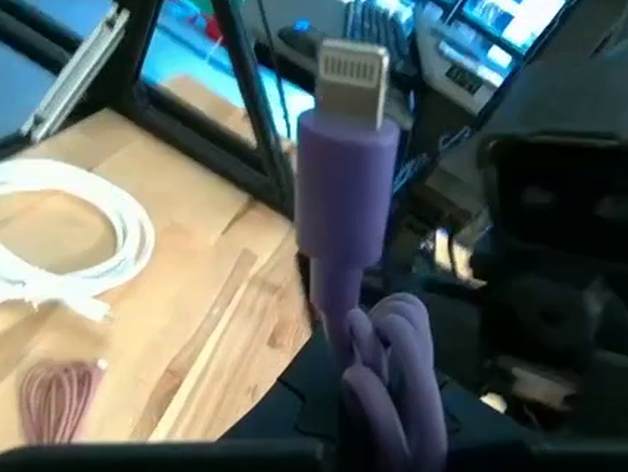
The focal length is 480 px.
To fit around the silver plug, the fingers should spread 1 cm.
